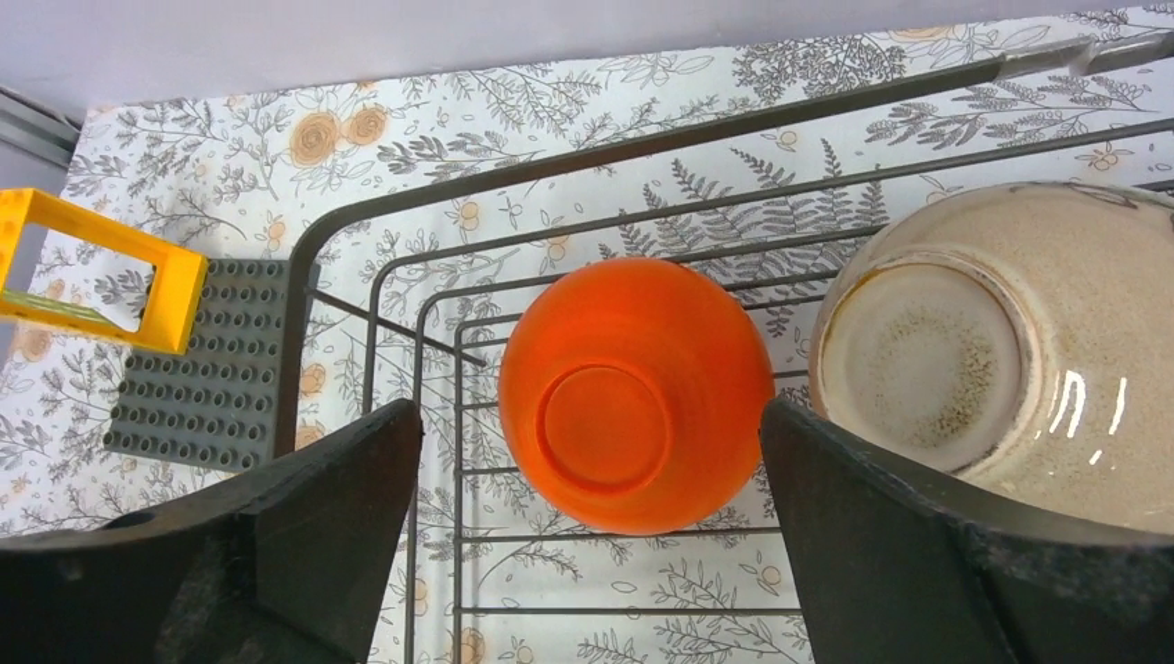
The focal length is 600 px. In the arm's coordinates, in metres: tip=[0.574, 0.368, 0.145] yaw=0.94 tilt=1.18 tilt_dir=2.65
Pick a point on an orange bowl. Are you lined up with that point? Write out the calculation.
Orange bowl: pixel (637, 386)
Going straight down, the gripper lands at: (637, 435)
Gap right in the picture ≈ 0.001 m
Gap up in the picture ≈ 0.016 m
Picture right, in the arm's axes = (cos(yaw), sin(yaw)) = (cos(0.94), sin(0.94)) = (0.590, 0.808)
Picture up, in the arm's axes = (-sin(yaw), cos(yaw)) = (-0.808, 0.590)
Move = gap right * picture right + gap up * picture up = 0.001 * (0.590, 0.808) + 0.016 * (-0.808, 0.590) = (-0.012, 0.010) m
New position = tip + move = (0.574, 0.368) + (-0.012, 0.010) = (0.562, 0.378) m
Distance to move = sqrt((-0.012)^2 + 0.010^2) = 0.016 m
Lined up (within 0.02 m)? 0.016 < 0.02, so yes
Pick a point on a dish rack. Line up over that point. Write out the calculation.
Dish rack: pixel (1077, 54)
Going straight down, the gripper lands at: (637, 435)
Gap right in the picture ≈ 0.134 m
Gap up in the picture ≈ 0.099 m
Picture right, in the arm's axes = (cos(yaw), sin(yaw)) = (cos(0.94), sin(0.94)) = (0.590, 0.808)
Picture up, in the arm's axes = (-sin(yaw), cos(yaw)) = (-0.808, 0.590)
Move = gap right * picture right + gap up * picture up = 0.134 * (0.590, 0.808) + 0.099 * (-0.808, 0.590) = (-0.001, 0.167) m
New position = tip + move = (0.574, 0.368) + (-0.001, 0.167) = (0.573, 0.535) m
Distance to move = sqrt((-0.001)^2 + 0.167^2) = 0.167 m
Lined up before the move (within 0.02 m)? 0.167 >= 0.02, so no
